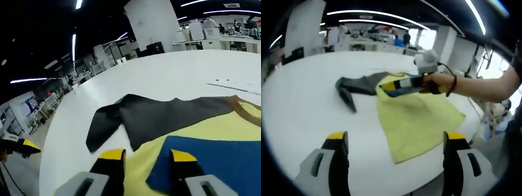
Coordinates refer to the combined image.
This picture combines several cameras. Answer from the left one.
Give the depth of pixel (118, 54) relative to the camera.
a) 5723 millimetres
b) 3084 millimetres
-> a
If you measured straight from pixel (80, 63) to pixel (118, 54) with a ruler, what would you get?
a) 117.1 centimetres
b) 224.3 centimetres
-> b
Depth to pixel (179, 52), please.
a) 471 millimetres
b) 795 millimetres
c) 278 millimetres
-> b
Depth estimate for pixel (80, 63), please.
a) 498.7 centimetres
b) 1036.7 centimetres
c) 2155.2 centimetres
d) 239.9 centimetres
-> a
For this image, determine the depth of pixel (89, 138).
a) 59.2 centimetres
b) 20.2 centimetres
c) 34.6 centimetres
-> b
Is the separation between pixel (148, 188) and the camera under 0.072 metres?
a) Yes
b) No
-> b
